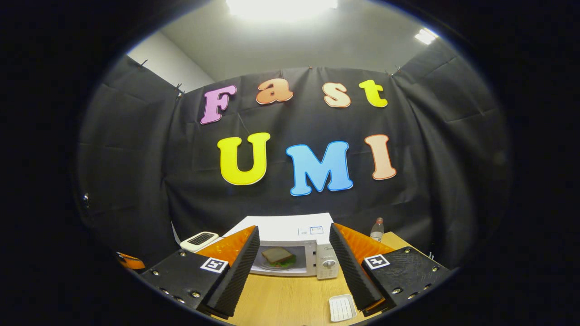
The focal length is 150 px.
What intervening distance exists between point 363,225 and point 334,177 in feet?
1.234

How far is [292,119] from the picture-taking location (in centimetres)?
79.7

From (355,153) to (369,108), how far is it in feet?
1.249

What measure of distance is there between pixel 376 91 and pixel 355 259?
117.2cm

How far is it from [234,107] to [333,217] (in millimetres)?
949

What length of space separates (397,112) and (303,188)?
2.967ft

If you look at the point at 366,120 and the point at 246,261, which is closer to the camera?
the point at 246,261

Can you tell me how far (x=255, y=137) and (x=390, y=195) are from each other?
2.905 ft

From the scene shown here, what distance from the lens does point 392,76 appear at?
786 millimetres

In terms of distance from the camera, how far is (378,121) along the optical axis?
785 mm

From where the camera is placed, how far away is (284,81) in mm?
820

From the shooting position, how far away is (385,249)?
0.078m

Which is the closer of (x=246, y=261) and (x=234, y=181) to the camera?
(x=246, y=261)

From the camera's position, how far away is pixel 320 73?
84.5cm

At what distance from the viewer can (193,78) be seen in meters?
1.374

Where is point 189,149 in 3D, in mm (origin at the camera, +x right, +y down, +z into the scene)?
(-659, -120, 766)

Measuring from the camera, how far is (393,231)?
2.160 ft

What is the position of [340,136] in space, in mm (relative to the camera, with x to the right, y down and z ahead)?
(278, -188, 781)

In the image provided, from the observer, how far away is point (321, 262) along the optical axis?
1.205ft

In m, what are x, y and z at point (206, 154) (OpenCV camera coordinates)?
(-0.516, -0.082, 0.777)
